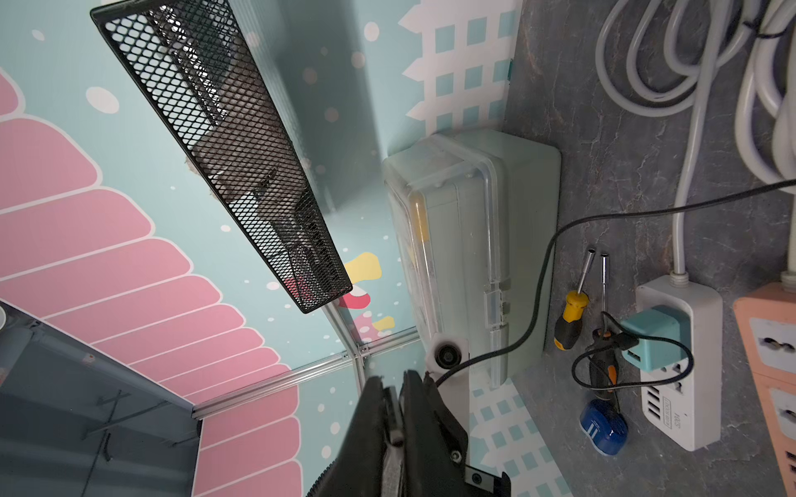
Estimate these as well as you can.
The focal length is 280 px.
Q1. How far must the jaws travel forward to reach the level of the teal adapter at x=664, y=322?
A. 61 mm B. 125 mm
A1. B. 125 mm

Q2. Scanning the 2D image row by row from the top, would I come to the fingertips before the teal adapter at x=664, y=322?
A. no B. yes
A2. A. no

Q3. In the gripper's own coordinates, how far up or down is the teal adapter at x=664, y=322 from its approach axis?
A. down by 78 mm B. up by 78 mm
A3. A. down by 78 mm

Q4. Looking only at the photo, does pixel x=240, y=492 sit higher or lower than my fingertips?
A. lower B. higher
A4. A. lower

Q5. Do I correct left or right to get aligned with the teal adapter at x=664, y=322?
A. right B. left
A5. A. right

